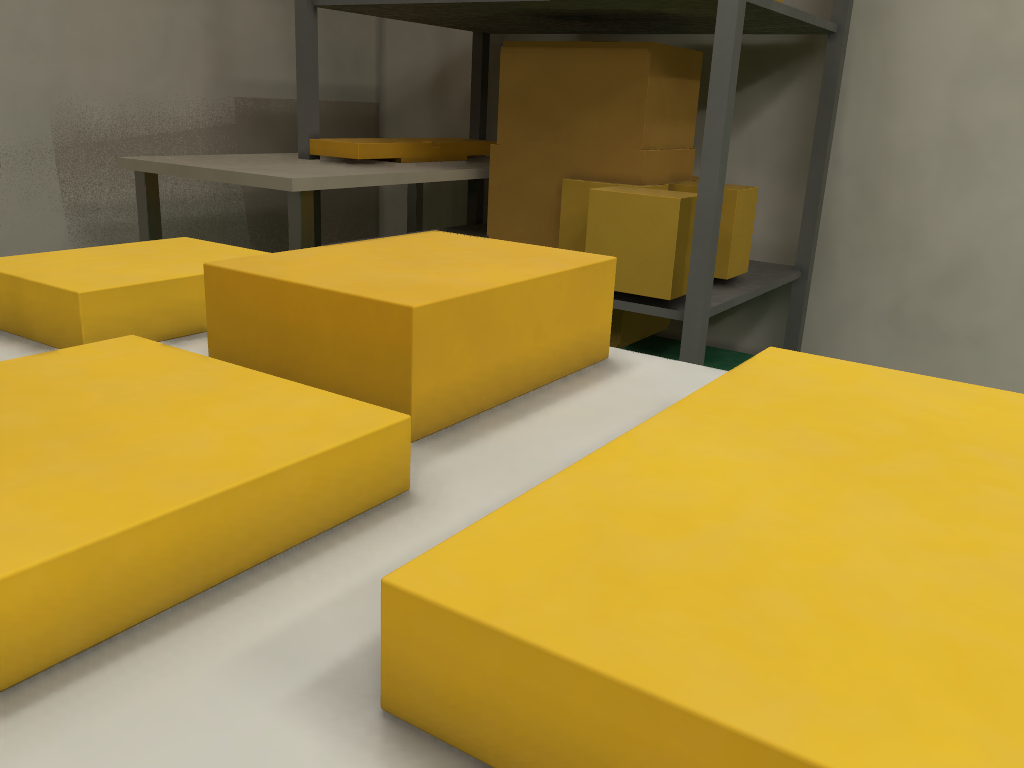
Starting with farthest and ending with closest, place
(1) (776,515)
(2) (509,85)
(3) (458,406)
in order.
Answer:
(2) (509,85) → (3) (458,406) → (1) (776,515)

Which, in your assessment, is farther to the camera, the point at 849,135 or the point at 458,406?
the point at 849,135

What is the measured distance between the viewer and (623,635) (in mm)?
308

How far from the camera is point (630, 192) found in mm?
2828

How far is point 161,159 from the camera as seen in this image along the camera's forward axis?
3190 millimetres

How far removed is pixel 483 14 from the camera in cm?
339.0

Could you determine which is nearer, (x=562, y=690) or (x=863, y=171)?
(x=562, y=690)

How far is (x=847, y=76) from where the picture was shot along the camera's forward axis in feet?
11.62

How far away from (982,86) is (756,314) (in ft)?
4.03

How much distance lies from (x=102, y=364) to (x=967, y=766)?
55.6 centimetres

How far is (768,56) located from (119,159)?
258.8 cm

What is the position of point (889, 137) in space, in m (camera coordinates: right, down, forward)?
(1.491, -0.974, 3.507)

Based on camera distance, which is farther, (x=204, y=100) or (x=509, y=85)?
(x=204, y=100)

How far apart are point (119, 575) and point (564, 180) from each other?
116.72 inches

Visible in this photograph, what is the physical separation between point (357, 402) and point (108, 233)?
3589 mm

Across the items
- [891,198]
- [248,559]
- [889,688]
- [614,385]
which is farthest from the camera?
[891,198]

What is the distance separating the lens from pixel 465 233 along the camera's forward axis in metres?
4.23

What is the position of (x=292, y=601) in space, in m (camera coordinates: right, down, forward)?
(-0.106, 0.105, 0.428)

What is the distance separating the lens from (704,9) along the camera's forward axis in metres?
2.86

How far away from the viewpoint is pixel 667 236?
9.103 ft

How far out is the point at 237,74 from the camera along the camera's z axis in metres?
4.08

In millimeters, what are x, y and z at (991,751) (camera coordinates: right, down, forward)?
(140, 108, 260)

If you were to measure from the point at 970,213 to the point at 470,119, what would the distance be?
2311 millimetres
